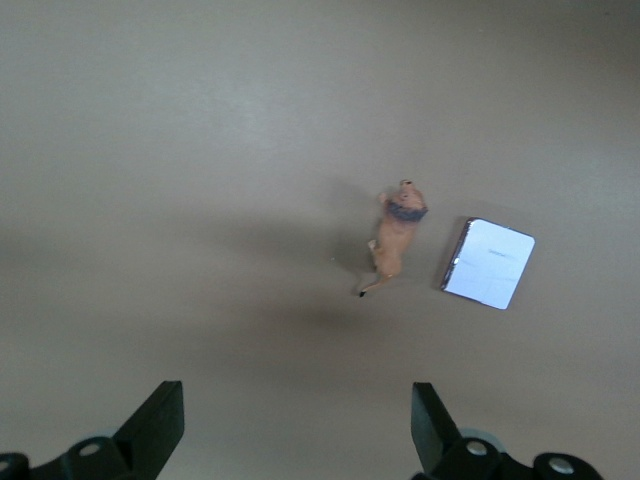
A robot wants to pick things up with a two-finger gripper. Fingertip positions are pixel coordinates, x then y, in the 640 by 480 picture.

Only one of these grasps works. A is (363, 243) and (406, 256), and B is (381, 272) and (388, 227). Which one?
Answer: A

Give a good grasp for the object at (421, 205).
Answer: [[362, 213], [433, 241]]

